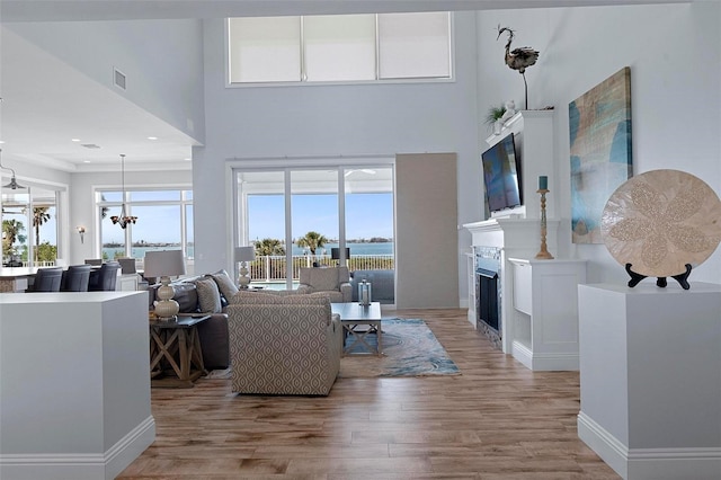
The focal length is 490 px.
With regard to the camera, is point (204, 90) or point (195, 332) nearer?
point (195, 332)

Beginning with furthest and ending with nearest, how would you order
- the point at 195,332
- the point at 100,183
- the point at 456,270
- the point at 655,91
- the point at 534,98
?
the point at 100,183, the point at 456,270, the point at 534,98, the point at 195,332, the point at 655,91

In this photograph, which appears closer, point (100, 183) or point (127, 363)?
point (127, 363)

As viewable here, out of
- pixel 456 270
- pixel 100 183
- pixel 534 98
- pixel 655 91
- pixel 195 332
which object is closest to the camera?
pixel 655 91

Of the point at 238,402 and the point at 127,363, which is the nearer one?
the point at 127,363

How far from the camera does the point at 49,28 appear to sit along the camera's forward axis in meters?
4.34

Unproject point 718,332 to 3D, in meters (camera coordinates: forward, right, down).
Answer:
(2.44, 1.77, 0.46)

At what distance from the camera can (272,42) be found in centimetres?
881

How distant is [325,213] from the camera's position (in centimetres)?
890

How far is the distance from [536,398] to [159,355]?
3.13m

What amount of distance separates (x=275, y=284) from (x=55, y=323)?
6.48 metres

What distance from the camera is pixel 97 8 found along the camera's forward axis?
305 centimetres

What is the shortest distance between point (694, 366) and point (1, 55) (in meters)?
5.67

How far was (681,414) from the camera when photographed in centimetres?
246

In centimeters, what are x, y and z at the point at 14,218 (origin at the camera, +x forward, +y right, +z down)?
(1118, -787, -50)

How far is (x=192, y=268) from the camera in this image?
11758 mm

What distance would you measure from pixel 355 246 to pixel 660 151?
5.86 metres

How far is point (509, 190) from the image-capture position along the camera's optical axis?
5742 millimetres

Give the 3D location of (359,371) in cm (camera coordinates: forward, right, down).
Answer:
(457, -1, 122)

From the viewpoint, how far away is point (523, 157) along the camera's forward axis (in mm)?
5328

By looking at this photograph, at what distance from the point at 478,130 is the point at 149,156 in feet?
22.2

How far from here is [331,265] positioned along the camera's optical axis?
29.0ft

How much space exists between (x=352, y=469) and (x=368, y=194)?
656 centimetres
